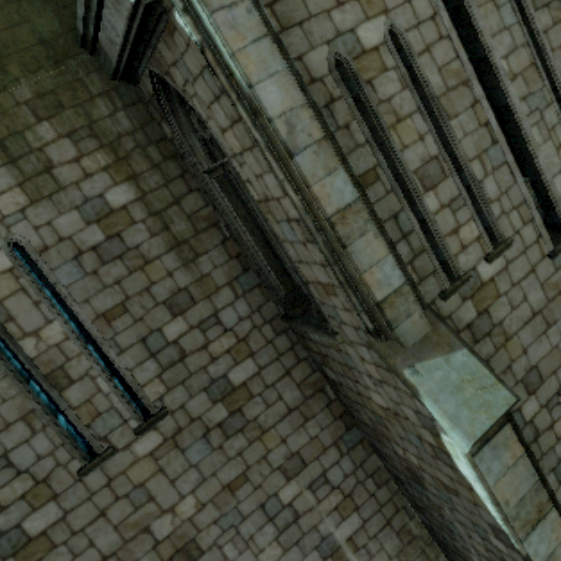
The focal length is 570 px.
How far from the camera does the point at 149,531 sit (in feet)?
33.3

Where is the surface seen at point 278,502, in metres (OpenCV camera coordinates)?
(0.05, 3.97, 10.69)

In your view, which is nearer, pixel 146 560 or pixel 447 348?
pixel 447 348

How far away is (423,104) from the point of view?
782cm

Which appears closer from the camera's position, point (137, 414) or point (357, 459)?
point (137, 414)

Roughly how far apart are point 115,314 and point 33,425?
1981 mm

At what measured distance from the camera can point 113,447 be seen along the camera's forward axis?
10.0m

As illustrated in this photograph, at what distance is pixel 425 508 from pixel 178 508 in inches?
171

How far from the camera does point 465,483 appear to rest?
7582 millimetres

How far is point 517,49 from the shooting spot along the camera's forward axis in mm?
8057

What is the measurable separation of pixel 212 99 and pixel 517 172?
455cm

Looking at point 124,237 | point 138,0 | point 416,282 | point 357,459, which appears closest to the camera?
point 138,0

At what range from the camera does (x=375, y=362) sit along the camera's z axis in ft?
25.3

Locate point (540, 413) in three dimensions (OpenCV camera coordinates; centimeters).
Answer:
(413, 212, 863)

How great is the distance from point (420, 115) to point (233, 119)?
259 centimetres

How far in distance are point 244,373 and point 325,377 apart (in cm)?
150

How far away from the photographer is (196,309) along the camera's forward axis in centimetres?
1030

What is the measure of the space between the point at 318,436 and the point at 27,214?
20.1ft

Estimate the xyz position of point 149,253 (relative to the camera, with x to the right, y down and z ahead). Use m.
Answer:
(-2.06, -0.47, 9.99)

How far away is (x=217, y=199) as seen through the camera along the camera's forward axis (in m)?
9.83

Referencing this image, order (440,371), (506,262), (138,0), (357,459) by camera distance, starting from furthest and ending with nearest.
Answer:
(357,459) > (506,262) > (440,371) > (138,0)

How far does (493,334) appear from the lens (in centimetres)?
823

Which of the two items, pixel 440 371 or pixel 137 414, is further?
pixel 137 414
